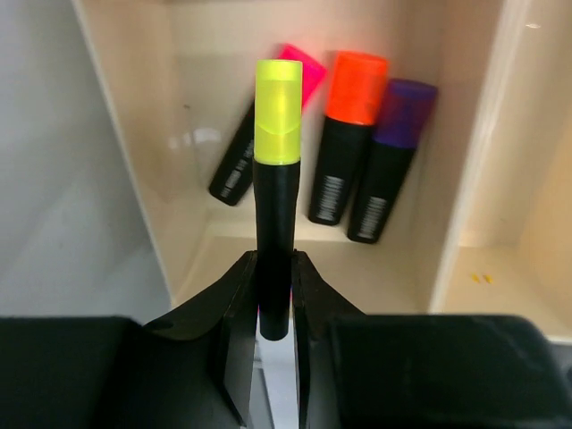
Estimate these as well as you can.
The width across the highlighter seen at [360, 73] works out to 1 inch.
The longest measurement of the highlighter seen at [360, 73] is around 4 inches.
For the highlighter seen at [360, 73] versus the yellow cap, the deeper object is the highlighter.
